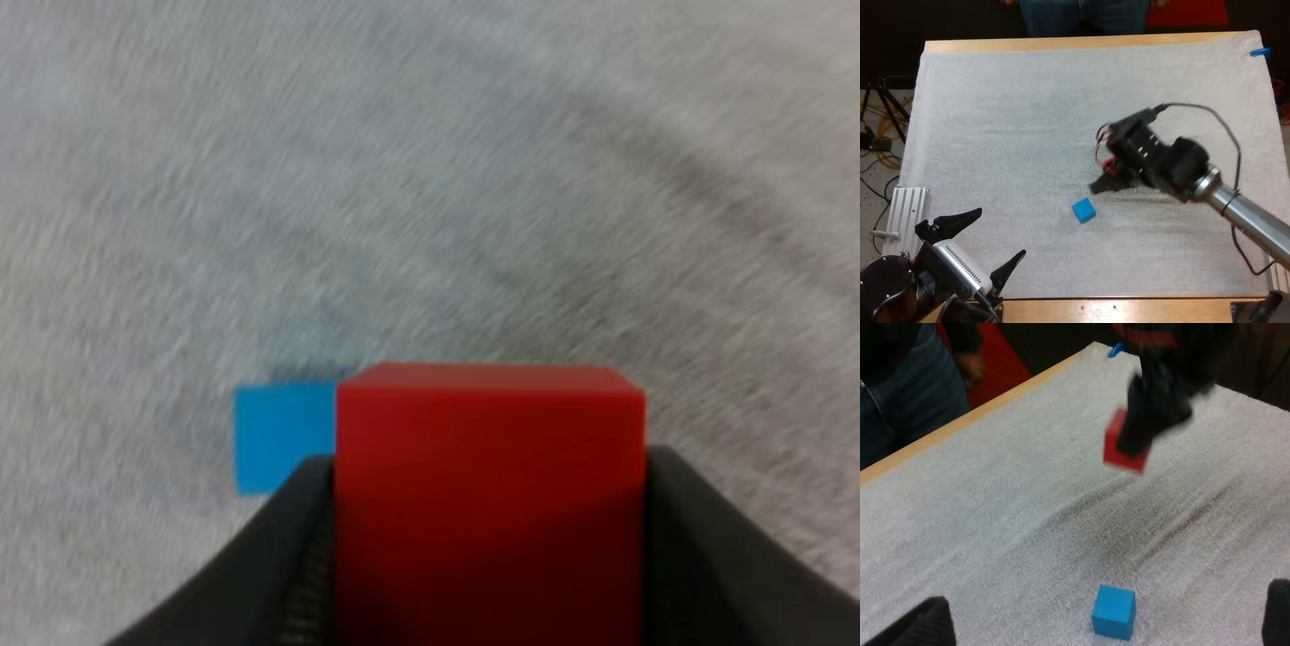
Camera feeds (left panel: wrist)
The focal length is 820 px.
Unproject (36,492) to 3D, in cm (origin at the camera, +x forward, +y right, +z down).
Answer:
(33.6, -16.4, 6.4)

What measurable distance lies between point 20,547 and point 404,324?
18.1cm

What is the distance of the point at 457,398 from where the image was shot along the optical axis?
11.3 cm

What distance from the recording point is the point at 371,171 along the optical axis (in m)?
0.334

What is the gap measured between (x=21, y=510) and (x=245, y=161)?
6.64 inches

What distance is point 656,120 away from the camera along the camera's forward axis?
0.325m

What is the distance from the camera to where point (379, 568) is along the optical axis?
0.113 meters

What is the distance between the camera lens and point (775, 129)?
321mm

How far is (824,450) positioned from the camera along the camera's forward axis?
0.307 meters

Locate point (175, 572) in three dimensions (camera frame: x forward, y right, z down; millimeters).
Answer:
(327, -105, 94)

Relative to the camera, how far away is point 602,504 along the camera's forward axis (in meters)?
0.113

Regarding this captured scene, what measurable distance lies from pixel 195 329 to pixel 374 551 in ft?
0.793

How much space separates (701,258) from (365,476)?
0.238 metres

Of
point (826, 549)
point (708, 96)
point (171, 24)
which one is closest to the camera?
point (826, 549)

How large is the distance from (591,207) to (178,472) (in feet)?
0.644

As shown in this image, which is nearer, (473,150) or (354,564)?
(354,564)

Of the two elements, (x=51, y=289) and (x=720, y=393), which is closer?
(x=720, y=393)

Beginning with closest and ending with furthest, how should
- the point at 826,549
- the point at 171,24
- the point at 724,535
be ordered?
the point at 724,535 < the point at 826,549 < the point at 171,24

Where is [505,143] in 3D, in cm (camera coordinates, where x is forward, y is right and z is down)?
(33.0, 2.7, -7.7)

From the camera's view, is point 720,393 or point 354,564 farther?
point 720,393

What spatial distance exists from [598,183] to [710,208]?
4.4cm

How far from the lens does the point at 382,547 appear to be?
0.114 m

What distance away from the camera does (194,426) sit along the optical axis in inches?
13.06
